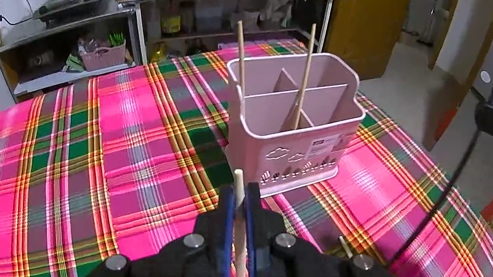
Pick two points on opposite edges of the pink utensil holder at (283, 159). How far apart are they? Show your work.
Physical span ≈ 17.0 cm
Opposite edges: (289, 54), (299, 186)
Span in the image = √((299 − 289)² + (186 − 54)²) = 132 px
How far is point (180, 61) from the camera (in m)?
0.550
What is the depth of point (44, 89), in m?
1.115
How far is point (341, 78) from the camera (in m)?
0.299
